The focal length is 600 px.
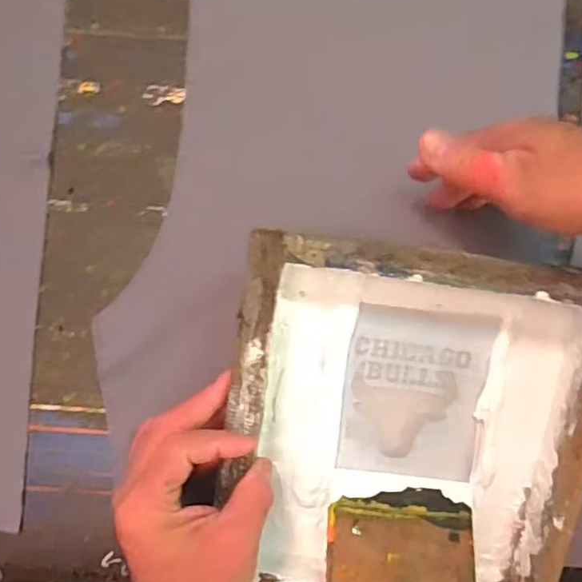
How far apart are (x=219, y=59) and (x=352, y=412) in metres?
0.31

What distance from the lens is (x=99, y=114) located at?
1.675ft

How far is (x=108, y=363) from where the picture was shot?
1.484 ft

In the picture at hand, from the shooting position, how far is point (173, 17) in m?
0.53

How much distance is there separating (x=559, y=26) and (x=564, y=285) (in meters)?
0.27

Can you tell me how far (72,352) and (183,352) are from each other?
0.285ft

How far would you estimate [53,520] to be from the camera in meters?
0.44

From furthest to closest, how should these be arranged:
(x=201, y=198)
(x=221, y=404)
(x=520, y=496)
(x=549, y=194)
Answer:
1. (x=201, y=198)
2. (x=520, y=496)
3. (x=221, y=404)
4. (x=549, y=194)

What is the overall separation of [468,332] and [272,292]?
14.4 cm

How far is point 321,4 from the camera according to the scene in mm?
526

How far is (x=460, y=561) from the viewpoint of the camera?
38.9cm

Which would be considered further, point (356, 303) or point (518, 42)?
point (518, 42)

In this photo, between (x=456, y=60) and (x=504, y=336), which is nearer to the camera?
(x=504, y=336)

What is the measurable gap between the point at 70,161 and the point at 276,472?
0.30 m

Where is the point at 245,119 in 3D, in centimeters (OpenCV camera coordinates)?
(-3.7, -13.6, 51.2)

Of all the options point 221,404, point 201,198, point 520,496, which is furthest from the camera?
point 201,198

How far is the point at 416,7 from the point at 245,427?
374 millimetres

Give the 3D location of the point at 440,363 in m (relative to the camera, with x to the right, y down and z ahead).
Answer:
(0.106, 0.053, 0.419)

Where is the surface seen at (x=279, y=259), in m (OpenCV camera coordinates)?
(-0.007, -0.017, 0.374)

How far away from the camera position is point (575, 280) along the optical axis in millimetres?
373

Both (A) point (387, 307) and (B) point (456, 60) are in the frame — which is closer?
(A) point (387, 307)

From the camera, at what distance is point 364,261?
1.220 ft

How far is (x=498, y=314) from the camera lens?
0.41 m
